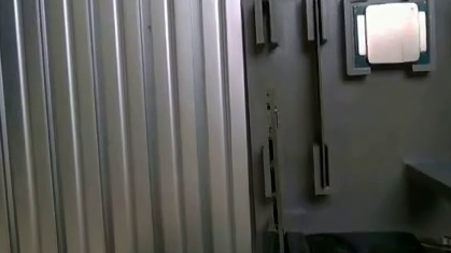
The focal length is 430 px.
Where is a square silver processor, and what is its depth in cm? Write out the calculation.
Position in the image: (391, 33)
Edge pixels: (358, 35), (426, 31)
Apparent span = sqrt((426 - 358)**2 + (35 - 31)**2) = 68 px
True span ~ 4.9 cm
Depth = focal length * true span / apparent span = 430 * 4.9 / 68 = 31.0 cm
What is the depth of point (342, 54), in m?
0.319
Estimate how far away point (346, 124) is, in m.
0.322
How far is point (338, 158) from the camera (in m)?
0.324
